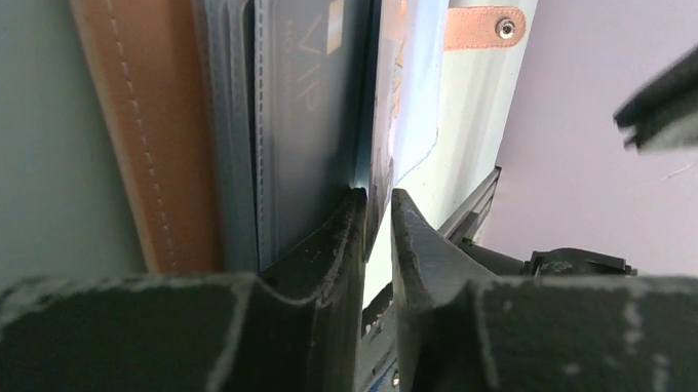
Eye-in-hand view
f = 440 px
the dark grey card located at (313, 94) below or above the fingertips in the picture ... above
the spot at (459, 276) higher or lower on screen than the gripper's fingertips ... lower
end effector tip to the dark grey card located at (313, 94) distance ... 0.062 metres
